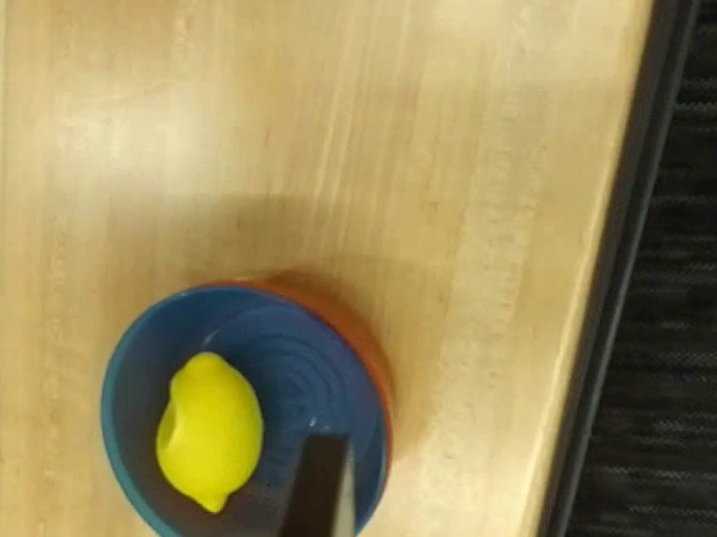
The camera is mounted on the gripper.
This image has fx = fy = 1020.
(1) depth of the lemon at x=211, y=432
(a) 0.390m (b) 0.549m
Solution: (a)
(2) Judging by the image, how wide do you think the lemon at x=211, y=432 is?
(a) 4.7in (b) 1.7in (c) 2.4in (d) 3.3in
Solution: (b)
